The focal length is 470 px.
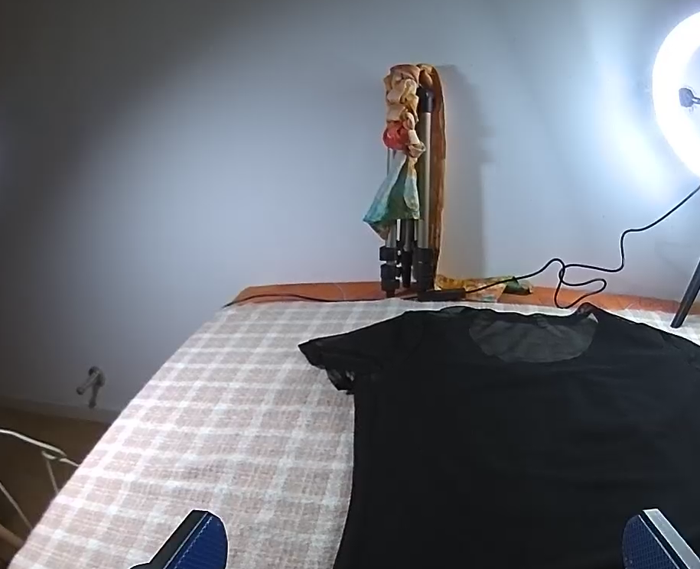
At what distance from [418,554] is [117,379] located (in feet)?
3.011

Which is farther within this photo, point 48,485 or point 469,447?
point 48,485

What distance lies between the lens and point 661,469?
0.302 m

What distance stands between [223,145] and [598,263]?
2.052ft

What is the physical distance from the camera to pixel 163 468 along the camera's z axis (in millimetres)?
387

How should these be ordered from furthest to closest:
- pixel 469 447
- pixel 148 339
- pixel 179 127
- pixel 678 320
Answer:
pixel 148 339 > pixel 179 127 > pixel 678 320 > pixel 469 447

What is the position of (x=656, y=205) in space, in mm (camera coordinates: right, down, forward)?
(457, -143, 610)

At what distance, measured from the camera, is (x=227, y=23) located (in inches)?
26.07

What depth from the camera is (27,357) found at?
1.041m

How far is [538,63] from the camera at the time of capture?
1.930 ft

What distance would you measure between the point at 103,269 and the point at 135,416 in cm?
52.0

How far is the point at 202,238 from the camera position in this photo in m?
0.805

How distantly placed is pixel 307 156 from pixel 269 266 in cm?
19.6

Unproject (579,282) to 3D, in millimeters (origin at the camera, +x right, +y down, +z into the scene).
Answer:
(358, -13, 685)

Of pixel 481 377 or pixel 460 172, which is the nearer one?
pixel 481 377

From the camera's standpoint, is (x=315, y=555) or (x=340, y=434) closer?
(x=315, y=555)

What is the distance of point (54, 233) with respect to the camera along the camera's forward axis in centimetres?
87.9

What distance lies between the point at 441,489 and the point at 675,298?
58.4 centimetres

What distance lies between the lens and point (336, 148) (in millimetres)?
701

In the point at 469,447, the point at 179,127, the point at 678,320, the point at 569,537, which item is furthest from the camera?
the point at 179,127

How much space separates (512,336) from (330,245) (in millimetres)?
335

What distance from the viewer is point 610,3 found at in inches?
20.63

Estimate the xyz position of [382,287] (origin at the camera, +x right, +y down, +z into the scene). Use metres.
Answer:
(0.047, 0.005, 0.683)
